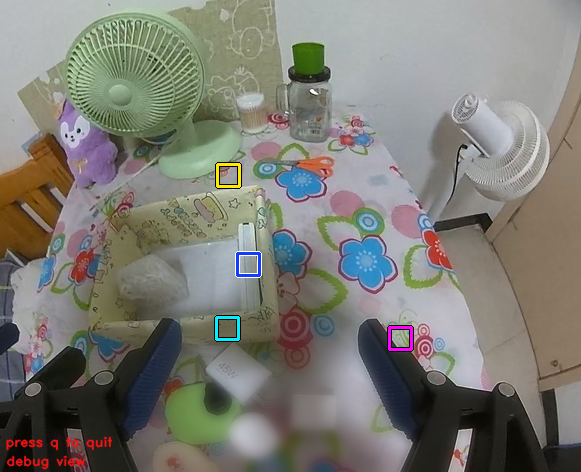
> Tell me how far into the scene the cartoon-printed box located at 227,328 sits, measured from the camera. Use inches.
About 8.9 inches.
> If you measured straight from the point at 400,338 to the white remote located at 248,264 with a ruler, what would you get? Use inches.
7.9 inches or so.
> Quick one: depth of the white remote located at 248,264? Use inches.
11.7 inches, roughly.
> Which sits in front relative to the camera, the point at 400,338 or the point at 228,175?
The point at 400,338 is nearer.
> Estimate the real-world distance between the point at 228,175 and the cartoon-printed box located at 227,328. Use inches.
~11.9 inches
